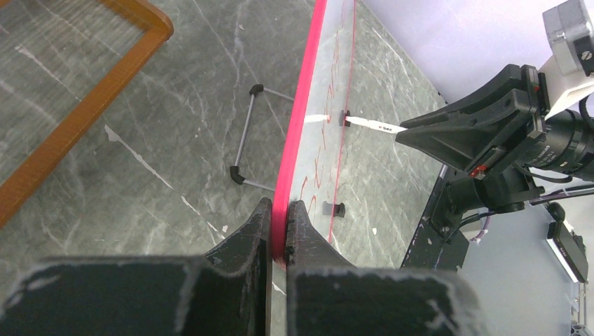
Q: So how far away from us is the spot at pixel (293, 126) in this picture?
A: 14.0 cm
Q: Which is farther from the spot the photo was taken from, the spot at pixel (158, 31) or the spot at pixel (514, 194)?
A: The spot at pixel (514, 194)
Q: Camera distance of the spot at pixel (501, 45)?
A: 63.7 cm
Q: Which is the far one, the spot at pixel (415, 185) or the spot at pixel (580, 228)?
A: The spot at pixel (580, 228)
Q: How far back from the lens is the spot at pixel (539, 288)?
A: 68.9 cm
